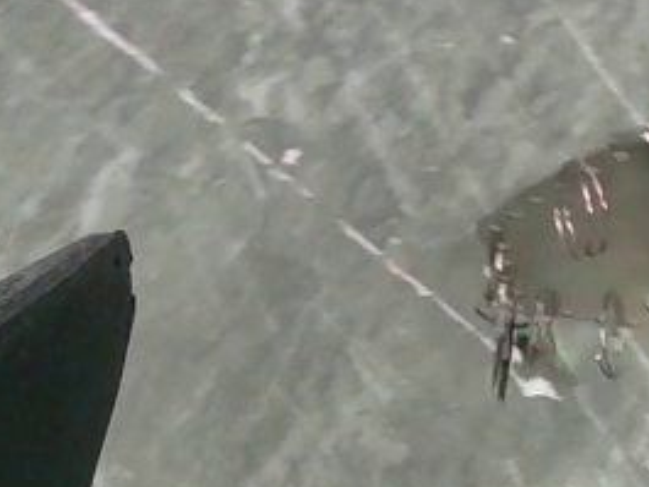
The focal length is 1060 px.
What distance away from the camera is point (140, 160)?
0.467 m

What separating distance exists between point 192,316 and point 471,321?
0.110 m

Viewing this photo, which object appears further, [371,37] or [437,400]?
[371,37]

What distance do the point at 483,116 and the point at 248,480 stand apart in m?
0.178

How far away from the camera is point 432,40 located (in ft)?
1.557

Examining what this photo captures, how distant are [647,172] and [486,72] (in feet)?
0.800

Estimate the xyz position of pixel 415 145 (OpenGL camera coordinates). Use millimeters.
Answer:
(40, 42, -452)

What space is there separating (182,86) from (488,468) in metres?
0.216

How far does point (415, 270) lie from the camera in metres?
0.428

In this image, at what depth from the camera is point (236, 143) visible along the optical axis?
0.465 m

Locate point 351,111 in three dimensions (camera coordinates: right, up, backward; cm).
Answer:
(1.3, 5.8, -46.5)

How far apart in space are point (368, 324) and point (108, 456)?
0.107 metres

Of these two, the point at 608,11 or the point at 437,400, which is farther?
the point at 608,11

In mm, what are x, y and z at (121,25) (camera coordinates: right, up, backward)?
(-93, 102, -500)

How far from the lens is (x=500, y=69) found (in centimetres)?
46.4

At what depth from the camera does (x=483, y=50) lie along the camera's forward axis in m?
0.469

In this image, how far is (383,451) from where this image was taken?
40.0 cm

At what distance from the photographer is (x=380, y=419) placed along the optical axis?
405mm

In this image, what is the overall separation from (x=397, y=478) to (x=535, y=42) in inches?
7.95

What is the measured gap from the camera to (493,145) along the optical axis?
1.467 ft
